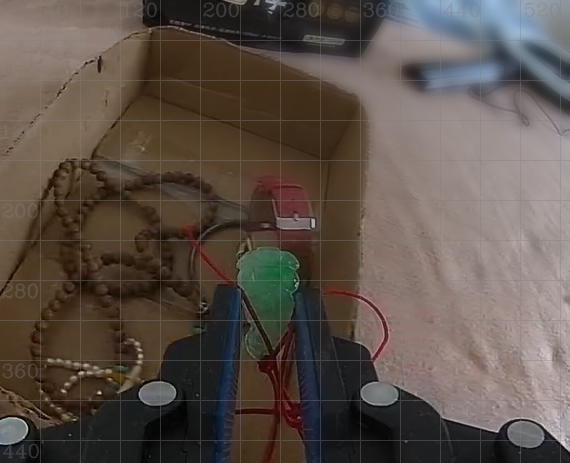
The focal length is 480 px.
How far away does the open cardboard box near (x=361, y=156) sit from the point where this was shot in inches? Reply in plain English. Approximately 11.2 in.
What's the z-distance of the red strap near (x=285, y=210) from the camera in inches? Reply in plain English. Around 9.4 in.
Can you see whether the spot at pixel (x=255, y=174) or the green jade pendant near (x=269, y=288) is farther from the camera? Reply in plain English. The spot at pixel (x=255, y=174) is farther.
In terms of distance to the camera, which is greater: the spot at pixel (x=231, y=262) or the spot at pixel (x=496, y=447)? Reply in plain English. The farther one is the spot at pixel (x=231, y=262).
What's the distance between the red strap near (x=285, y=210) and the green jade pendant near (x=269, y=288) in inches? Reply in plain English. About 4.6 in apart.
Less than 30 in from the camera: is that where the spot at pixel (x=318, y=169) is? yes
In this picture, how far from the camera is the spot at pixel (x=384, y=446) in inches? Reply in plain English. 2.9 in or so.
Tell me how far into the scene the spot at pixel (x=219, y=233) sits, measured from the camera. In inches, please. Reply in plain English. Approximately 11.3 in.
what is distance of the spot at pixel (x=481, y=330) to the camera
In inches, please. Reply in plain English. It's about 11.8 in away.
